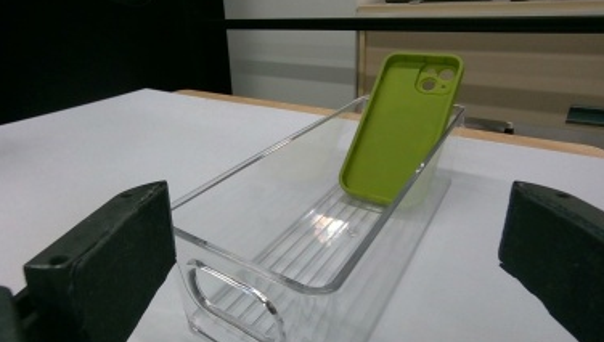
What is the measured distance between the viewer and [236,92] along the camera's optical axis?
1.981 meters

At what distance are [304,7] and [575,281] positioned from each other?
64.18 inches

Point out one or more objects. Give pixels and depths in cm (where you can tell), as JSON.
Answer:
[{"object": "long clear plastic bin", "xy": [286, 244]}, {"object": "green phone case", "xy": [400, 127], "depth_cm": 31.5}]

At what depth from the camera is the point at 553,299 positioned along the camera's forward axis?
0.076 meters

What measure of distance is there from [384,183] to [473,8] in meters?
1.204

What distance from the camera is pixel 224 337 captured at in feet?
0.584

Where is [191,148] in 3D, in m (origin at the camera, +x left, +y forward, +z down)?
(0.138, 0.440, -0.028)

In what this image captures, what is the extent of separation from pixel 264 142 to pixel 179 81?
139.2 cm

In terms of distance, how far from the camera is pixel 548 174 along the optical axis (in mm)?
337

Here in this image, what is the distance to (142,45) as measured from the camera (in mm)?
1492

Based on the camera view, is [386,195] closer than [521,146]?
Yes

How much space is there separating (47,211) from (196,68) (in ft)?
4.648

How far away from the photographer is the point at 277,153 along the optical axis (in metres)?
0.243

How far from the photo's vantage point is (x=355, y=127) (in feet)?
1.129

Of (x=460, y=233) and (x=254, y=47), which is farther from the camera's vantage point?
(x=254, y=47)

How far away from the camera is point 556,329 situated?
18.1 cm

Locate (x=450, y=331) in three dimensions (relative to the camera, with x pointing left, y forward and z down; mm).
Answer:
(-79, 184, 85)

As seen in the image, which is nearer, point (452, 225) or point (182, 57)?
point (452, 225)
